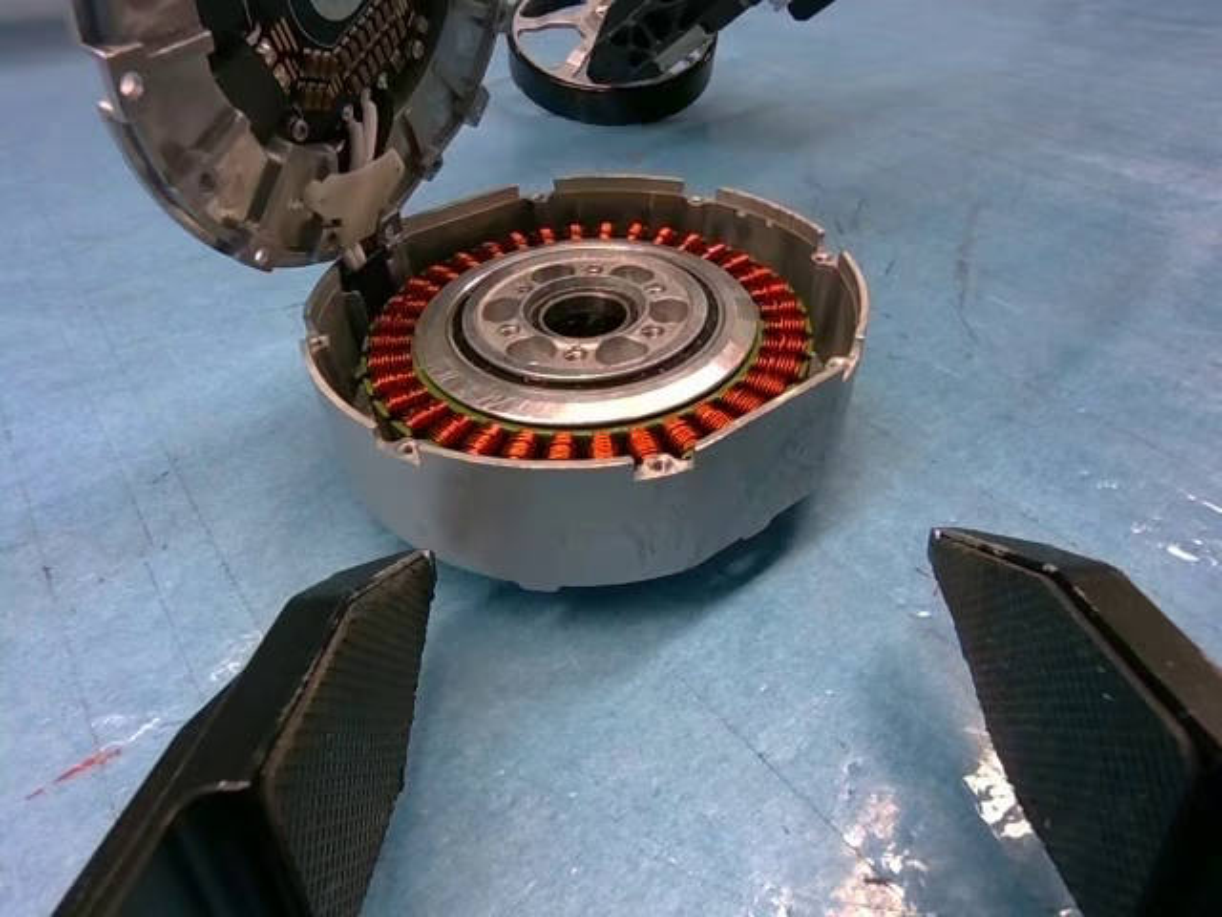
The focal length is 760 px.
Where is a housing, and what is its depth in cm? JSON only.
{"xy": [581, 413], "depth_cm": 11.3}
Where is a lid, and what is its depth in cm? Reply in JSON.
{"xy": [268, 107], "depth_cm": 10.8}
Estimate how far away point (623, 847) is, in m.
0.094
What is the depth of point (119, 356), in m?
0.175
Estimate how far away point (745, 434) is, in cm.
10.1
